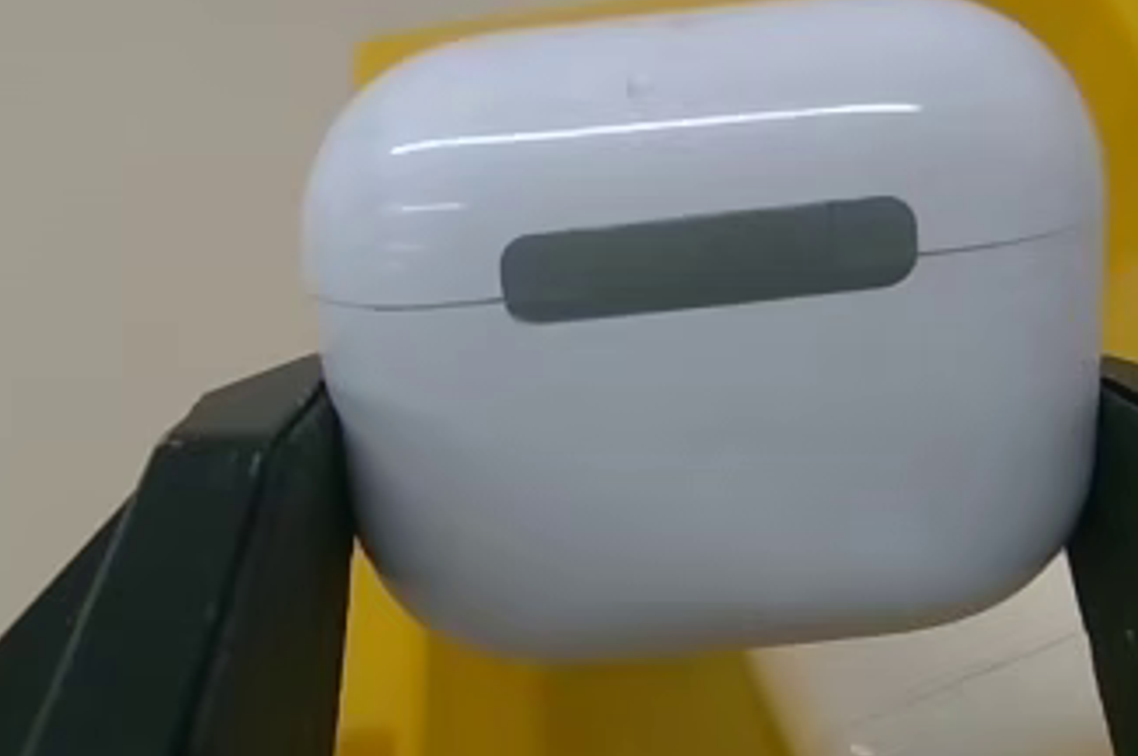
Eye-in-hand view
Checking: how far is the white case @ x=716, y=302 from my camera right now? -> 8.3 centimetres or so.
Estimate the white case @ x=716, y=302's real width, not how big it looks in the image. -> Maybe 4.7 centimetres.
